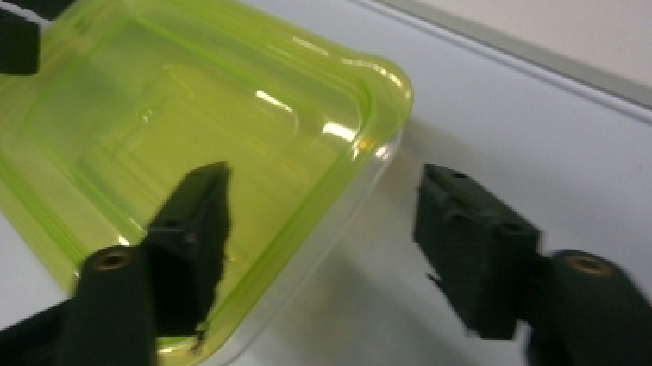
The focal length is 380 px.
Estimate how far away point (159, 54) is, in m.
0.207
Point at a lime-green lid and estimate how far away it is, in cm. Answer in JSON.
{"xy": [180, 83], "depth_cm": 19.5}
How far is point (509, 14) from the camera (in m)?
0.158
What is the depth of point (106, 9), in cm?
22.1
